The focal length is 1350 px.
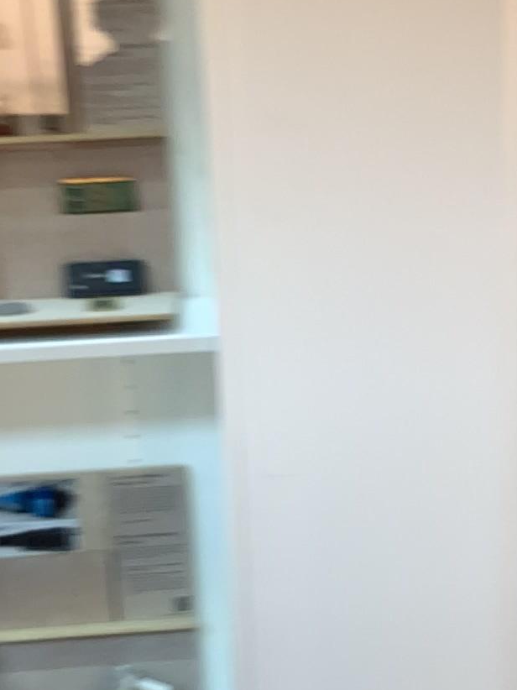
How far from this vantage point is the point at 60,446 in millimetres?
2569

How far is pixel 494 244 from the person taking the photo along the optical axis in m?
2.18

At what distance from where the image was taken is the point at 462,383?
2.20m

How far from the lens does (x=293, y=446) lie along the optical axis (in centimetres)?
222

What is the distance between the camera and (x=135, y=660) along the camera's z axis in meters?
2.66

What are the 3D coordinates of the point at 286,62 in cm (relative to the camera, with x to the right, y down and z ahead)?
(4, -43, 208)

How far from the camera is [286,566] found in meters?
2.26

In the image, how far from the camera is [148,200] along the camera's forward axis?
2.44 meters

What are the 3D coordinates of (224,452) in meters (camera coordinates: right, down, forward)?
(-0.06, 0.18, 2.22)

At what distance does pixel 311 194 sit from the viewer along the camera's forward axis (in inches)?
83.9

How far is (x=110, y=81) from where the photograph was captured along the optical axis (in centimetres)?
237
